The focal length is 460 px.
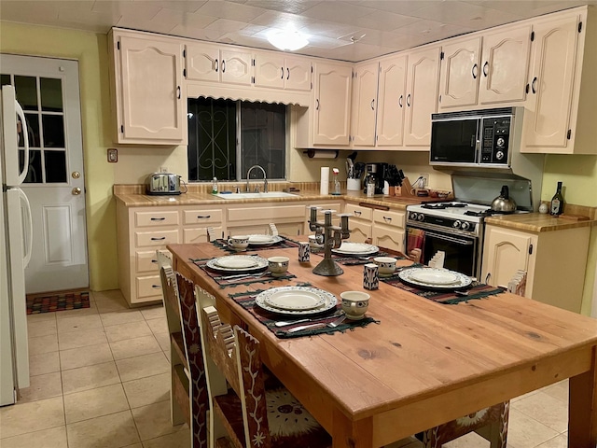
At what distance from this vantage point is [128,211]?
3.69 metres

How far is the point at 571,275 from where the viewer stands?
3271mm

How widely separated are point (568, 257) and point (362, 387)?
2.74 metres

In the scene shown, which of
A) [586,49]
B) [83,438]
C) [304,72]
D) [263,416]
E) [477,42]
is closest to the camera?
[263,416]

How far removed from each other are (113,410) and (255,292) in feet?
4.16

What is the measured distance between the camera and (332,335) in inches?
54.6

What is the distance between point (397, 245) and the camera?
405 cm

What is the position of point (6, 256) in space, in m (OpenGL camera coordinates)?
(-1.50, -0.17, -2.38)

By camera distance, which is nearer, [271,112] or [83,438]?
[83,438]

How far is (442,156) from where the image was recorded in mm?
3871

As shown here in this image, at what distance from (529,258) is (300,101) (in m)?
2.65

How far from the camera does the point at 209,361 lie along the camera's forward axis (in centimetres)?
160

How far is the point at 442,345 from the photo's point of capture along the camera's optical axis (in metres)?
1.32

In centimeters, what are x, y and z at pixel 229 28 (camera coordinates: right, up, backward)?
(-56, 156, -370)

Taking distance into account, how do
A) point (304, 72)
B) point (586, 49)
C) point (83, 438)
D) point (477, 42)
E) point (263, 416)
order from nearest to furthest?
point (263, 416) → point (83, 438) → point (586, 49) → point (477, 42) → point (304, 72)

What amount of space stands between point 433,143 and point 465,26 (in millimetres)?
931

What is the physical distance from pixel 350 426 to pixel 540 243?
245cm

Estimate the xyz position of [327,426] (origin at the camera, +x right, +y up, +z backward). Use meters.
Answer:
(0.07, -0.50, -1.15)

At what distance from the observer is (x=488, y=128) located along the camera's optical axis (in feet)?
11.4

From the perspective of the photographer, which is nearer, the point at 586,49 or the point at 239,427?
the point at 239,427

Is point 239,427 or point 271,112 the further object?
point 271,112

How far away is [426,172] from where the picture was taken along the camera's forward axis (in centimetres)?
457

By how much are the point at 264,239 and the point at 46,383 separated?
5.00 ft
